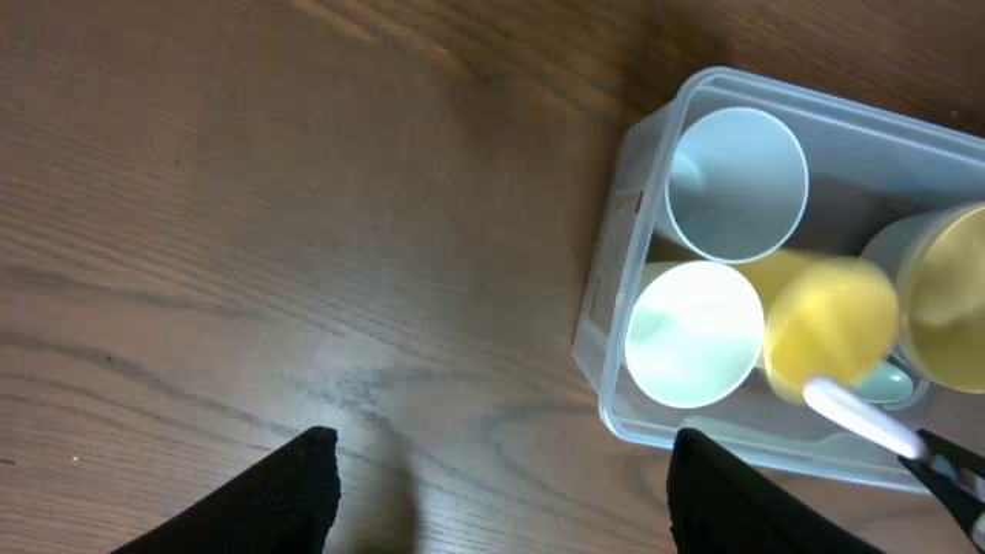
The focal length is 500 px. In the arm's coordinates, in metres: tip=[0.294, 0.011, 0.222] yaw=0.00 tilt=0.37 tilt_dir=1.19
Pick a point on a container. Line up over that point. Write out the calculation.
Container: at (898, 168)
Where the gripper would land: (446, 288)
Error right in the picture ≈ 0.267 m
Error up in the picture ≈ 0.079 m
Picture right, in the arm's axes = (cos(yaw), sin(yaw)) = (cos(0.00), sin(0.00)) = (1.000, 0.000)
Picture up, in the arm's axes = (-sin(yaw), cos(yaw)) = (0.000, 1.000)
Move = error right · picture right + error up · picture up = 0.267 · (1.000, 0.000) + 0.079 · (0.000, 1.000) = (0.267, 0.079) m
New position = tip + move = (0.294, 0.011) + (0.267, 0.079) = (0.561, 0.090) m
Distance to move = √(0.267² + 0.079²) = 0.278 m
Already lined up (within 0.02 m)? 0.278 ≥ 0.02, so no
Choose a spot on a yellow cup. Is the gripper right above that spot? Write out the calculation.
Yellow cup: at (825, 294)
Where the gripper would land: (446, 288)
Error right in the picture ≈ 0.205 m
Error up in the picture ≈ 0.006 m
Picture right, in the arm's axes = (cos(yaw), sin(yaw)) = (cos(0.00), sin(0.00)) = (1.000, 0.000)
Picture up, in the arm's axes = (-sin(yaw), cos(yaw)) = (0.000, 1.000)
Move = error right · picture right + error up · picture up = 0.205 · (1.000, 0.000) + 0.006 · (0.000, 1.000) = (0.205, 0.006) m
New position = tip + move = (0.294, 0.011) + (0.205, 0.006) = (0.499, 0.017) m
Distance to move = √(0.205² + 0.006²) = 0.205 m
Lined up (within 0.02 m)? 0.205 ≥ 0.02, so no
